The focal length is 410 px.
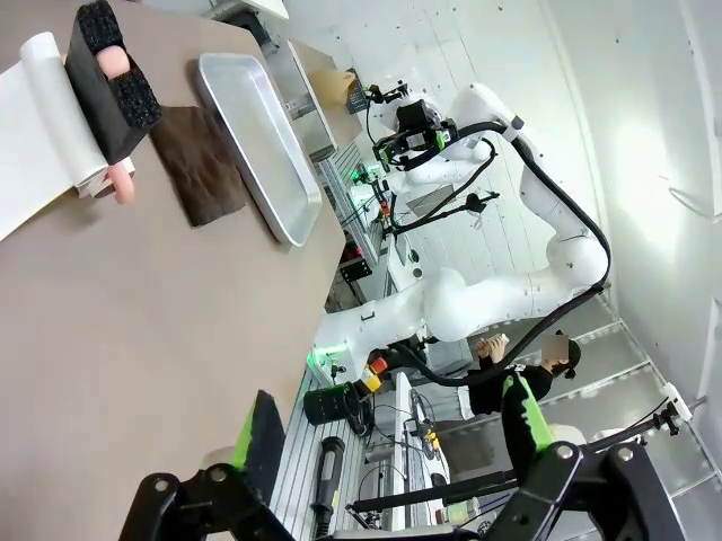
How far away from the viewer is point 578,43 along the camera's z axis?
2579 mm

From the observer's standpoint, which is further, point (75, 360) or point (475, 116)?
point (475, 116)

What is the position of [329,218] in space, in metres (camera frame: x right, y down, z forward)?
(-0.099, -0.186, 1.006)

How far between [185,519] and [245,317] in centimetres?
42.9

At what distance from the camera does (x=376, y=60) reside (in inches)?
131.48

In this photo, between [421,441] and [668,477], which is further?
[668,477]

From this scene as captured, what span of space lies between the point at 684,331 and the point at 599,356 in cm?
97.1

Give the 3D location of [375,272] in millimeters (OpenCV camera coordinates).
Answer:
(33, -114, 2320)

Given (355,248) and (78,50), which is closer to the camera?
(78,50)

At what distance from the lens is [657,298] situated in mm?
2868

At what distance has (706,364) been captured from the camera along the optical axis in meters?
2.25

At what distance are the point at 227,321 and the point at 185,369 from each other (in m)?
0.10

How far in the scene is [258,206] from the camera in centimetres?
62.5

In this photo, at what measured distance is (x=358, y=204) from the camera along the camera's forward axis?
2127mm

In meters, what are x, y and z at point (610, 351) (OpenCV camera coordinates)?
(2.292, 0.560, 3.381)

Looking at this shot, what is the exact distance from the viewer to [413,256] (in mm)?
3262

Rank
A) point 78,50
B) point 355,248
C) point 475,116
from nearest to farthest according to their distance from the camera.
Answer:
point 78,50, point 475,116, point 355,248

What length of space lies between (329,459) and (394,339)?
1.060ft

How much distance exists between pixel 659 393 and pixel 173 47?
3.72 metres

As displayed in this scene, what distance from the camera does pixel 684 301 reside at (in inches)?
94.93

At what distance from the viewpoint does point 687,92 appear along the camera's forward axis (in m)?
1.57

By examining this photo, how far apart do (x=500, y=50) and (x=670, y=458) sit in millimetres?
3788

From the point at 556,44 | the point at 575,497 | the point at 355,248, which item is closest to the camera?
the point at 575,497
